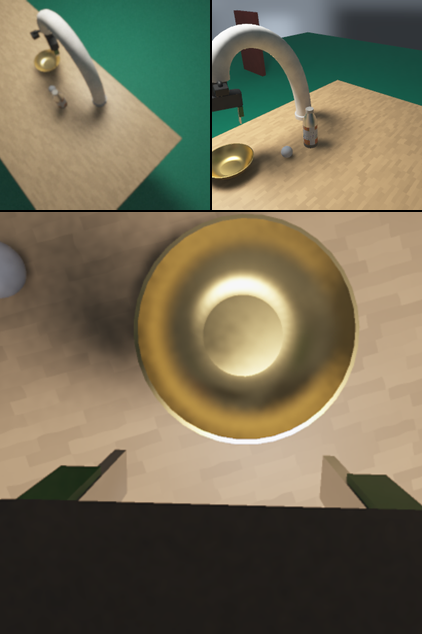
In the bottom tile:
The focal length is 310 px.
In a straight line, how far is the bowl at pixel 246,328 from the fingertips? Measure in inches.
5.9
